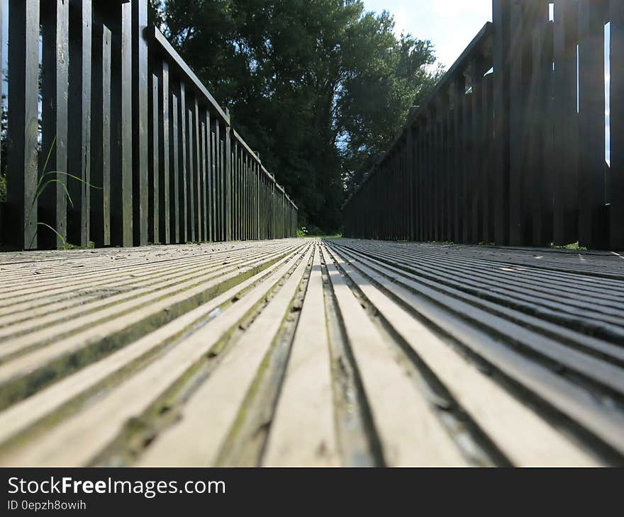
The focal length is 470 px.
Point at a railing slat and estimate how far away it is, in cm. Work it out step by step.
Location: (101, 139)
Endpoints: (101, 24), (101, 245)
Size in the image = 245 - 24 = 221 px
Physical size ≈ 99.0 cm
Depth = focal length · physical size / size in the image = 470 · 99.0 / 221 = 210.5 cm
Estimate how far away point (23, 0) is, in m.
1.661
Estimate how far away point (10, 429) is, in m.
0.552
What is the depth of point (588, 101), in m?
2.034
